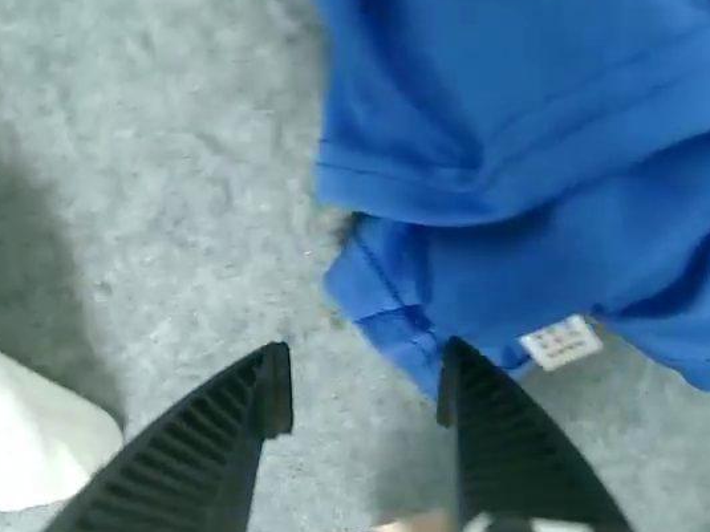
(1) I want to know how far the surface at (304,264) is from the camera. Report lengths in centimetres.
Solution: 21.7cm
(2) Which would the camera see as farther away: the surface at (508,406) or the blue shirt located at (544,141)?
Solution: the blue shirt located at (544,141)
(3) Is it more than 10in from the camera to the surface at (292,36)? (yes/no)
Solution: no
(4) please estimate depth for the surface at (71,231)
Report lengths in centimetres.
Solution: 20.8cm
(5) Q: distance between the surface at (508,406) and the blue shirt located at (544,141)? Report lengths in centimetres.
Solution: 8.1cm
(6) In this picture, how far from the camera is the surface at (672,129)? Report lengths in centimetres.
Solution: 14.7cm
